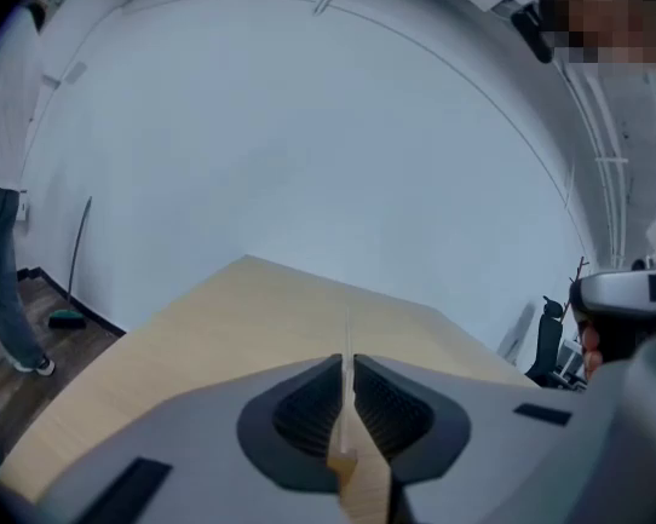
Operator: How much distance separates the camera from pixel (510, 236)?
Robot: Roughly 87.6 centimeters
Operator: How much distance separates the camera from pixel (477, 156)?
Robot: Roughly 73.2 centimeters
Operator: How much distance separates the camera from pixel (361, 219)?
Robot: Roughly 75.8 centimeters
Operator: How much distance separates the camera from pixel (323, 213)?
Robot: Roughly 73.7 centimeters
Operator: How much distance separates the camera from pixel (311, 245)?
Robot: Roughly 76.2 centimeters
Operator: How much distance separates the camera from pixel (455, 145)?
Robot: Roughly 71.0 centimeters
